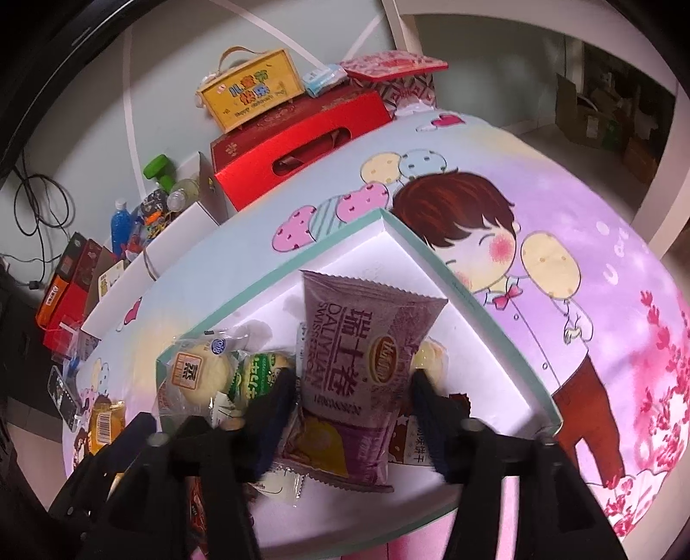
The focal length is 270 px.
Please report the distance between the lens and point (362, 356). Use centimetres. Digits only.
9.9
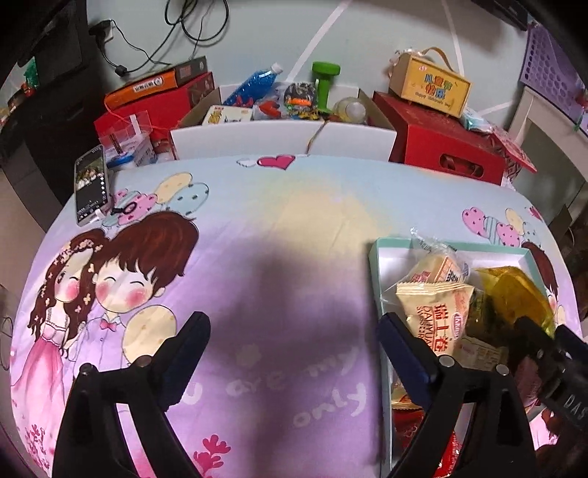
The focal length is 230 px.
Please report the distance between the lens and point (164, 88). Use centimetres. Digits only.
34.7
